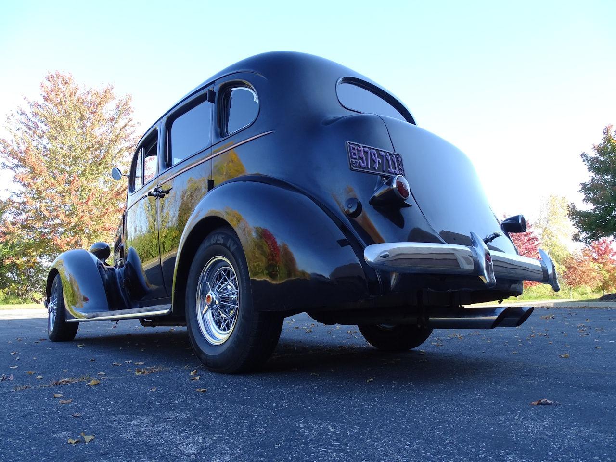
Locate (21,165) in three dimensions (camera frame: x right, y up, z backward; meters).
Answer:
(-12.65, 2.88, -20.42)

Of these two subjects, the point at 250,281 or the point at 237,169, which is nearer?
the point at 250,281

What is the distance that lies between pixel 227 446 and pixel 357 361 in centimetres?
203

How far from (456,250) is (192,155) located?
2.34 meters

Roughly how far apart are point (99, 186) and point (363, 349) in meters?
20.8

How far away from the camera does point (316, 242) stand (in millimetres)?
2449

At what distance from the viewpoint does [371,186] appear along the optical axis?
8.43 feet

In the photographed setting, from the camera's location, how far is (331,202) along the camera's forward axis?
8.50 ft

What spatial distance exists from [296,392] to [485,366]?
1503mm

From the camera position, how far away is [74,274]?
4.84 m

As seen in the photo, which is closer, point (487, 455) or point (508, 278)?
point (487, 455)

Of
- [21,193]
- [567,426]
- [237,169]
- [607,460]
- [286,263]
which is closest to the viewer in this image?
[607,460]

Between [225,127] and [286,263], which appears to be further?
[225,127]

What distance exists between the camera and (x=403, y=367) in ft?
10.4

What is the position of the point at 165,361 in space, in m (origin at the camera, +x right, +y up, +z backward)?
(-1.10, -1.01, -3.57)

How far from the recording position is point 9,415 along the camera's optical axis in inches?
81.7

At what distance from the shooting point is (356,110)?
3.39 meters

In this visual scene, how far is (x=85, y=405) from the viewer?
2.20 meters

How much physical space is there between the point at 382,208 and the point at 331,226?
0.29m

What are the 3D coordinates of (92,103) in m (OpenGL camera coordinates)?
(-10.27, 6.09, -22.06)

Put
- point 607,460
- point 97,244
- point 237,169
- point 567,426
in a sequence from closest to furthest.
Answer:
point 607,460, point 567,426, point 237,169, point 97,244

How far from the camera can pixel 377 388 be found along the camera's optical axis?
2.49 meters

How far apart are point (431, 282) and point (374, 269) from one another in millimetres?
328
